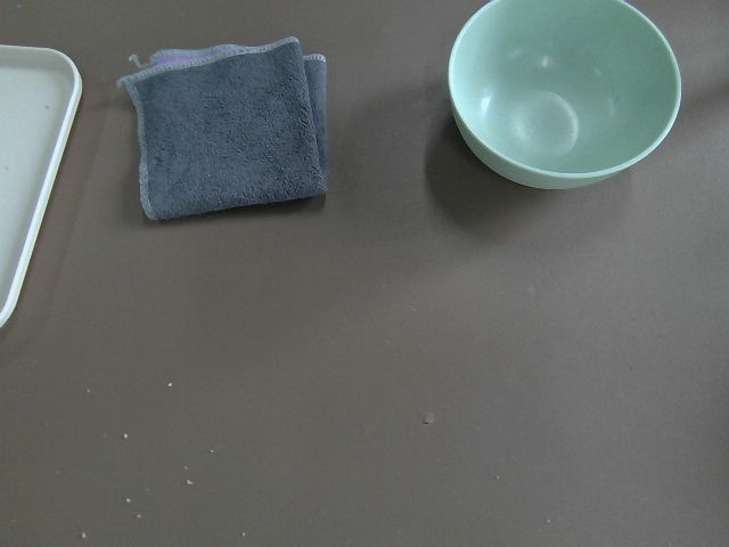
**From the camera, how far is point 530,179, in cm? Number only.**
30.6

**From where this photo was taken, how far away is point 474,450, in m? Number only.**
0.307

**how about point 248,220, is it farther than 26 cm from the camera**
yes

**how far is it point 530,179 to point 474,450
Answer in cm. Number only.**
16.1

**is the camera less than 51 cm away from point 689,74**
yes

